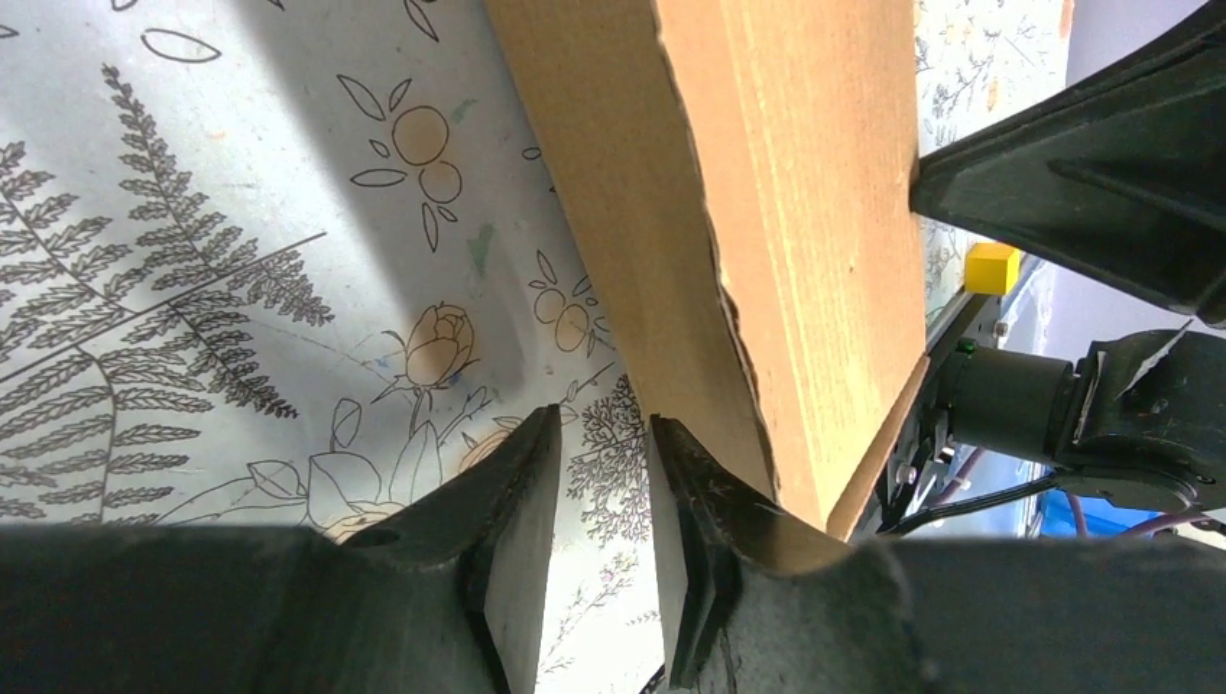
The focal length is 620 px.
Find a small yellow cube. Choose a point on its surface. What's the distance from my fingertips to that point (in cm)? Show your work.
Where the fingertips would meet: at (606, 432), depth ≈ 14.9 cm
Small yellow cube: at (993, 259), depth ≈ 39.2 cm
Forward = object depth - fingertip depth = 39.2 - 14.9 = 24.3 cm
Right of the fingertips ≈ 24.3 cm
Down from the fingertips ≈ -7.9 cm
Total distance = √(forward² + right² + down²) = √(24.3² + 24.3² + (-7.9)²) = 35.3 cm
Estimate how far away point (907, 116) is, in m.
0.175
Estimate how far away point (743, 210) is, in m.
0.113
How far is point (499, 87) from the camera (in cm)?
13.6
